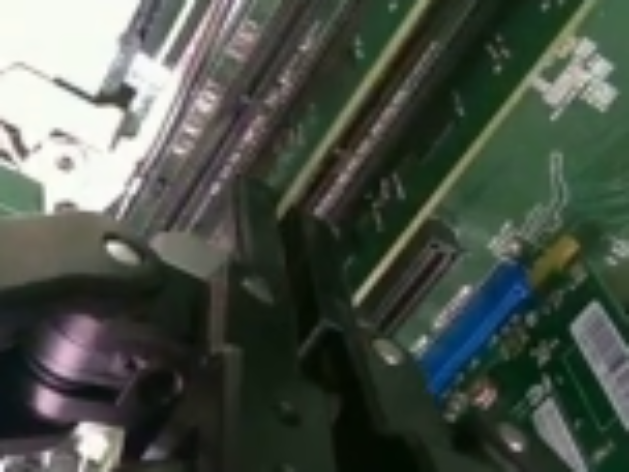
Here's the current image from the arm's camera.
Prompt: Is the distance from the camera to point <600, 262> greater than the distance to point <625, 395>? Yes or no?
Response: yes

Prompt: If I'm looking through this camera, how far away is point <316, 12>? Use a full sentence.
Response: The scene depth at point <316, 12> is 16.3 cm.

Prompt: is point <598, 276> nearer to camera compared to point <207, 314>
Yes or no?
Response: no

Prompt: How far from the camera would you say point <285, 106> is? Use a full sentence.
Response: Relative to the camera, point <285, 106> sits at a depth of 17.1 cm.

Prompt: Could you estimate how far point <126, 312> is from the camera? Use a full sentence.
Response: The distance from the camera to point <126, 312> is 11.2 cm.

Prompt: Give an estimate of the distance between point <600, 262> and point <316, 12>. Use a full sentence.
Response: In the real scene, point <600, 262> and point <316, 12> are separated by 7.7 cm, point to point.

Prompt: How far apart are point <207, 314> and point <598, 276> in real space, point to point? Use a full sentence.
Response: Going straight from point <207, 314> to point <598, 276> covers 7.9 cm.

